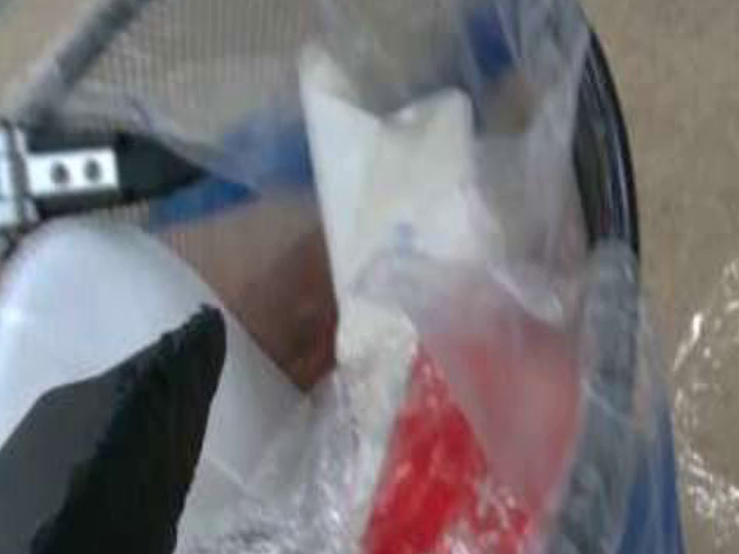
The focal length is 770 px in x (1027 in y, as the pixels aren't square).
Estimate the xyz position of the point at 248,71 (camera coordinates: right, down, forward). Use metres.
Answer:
(-0.041, -0.053, 0.275)

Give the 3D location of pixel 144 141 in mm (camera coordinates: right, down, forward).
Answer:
(-78, -35, 281)

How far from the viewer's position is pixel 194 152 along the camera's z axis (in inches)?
11.24

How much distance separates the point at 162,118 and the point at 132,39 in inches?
0.85

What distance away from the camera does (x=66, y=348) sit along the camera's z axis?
244mm

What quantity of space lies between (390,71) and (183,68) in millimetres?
75

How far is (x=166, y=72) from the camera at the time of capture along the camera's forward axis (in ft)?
0.905

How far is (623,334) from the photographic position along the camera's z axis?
5.86 inches

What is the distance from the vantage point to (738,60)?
650 millimetres

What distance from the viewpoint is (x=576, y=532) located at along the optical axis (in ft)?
0.447

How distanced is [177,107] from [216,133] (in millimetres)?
15

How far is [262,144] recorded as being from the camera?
0.285 metres

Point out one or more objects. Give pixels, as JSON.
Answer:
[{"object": "red wrapper", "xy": [442, 489]}]

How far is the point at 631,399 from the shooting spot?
143 mm
